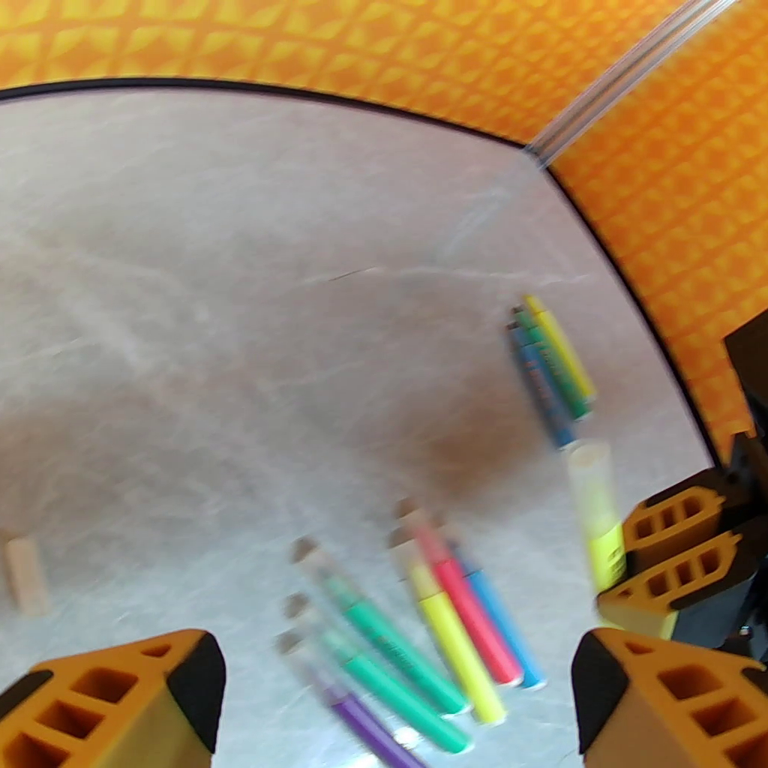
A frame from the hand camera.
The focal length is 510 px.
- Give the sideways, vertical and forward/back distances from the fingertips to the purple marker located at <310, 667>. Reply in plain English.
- Should be 3.0 centimeters to the left, 14.0 centimeters down and 8.2 centimeters forward.
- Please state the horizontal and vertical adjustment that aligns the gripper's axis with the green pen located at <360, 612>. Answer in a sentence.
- It's 0.4 centimeters to the left and 12.6 centimeters down in the gripper's frame.
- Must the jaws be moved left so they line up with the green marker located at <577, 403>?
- nope
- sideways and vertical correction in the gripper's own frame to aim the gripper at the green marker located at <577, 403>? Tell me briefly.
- Go 19.0 centimeters to the right and 11.5 centimeters down.
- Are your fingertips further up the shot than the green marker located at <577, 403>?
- Nope.
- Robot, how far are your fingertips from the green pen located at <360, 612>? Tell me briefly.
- The green pen located at <360, 612> is 16.6 centimeters away.
